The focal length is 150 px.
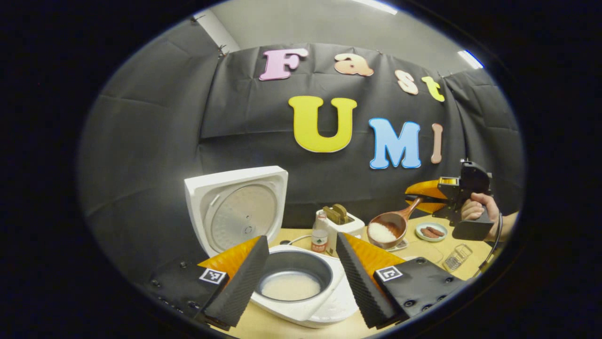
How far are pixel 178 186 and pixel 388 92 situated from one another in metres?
1.252

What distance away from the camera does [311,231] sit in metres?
0.772

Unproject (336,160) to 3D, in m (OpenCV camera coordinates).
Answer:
(0.179, -0.078, 0.753)

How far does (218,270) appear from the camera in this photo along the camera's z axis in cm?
7.0

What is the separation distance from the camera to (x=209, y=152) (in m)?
0.686

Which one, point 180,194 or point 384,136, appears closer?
point 180,194

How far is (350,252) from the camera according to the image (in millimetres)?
101

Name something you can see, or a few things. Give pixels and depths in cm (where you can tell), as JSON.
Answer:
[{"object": "toaster", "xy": [335, 228], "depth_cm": 52.0}, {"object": "rice cooker", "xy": [301, 287], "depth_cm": 32.9}, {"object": "wooden spoon", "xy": [388, 229]}, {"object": "table", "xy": [423, 247]}]

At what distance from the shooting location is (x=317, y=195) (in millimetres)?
775

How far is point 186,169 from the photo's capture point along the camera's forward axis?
1.812ft

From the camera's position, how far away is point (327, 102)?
698 millimetres

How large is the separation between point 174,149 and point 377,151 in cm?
101.9

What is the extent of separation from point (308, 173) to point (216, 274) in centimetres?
70.5

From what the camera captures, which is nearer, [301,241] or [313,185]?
[301,241]

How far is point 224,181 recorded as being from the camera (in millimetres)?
215

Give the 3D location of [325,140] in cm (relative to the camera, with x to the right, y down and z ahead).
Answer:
(12.0, -19.1, 72.6)

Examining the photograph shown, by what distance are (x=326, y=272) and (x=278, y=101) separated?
834 mm

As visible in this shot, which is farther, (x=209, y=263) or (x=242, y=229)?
(x=242, y=229)
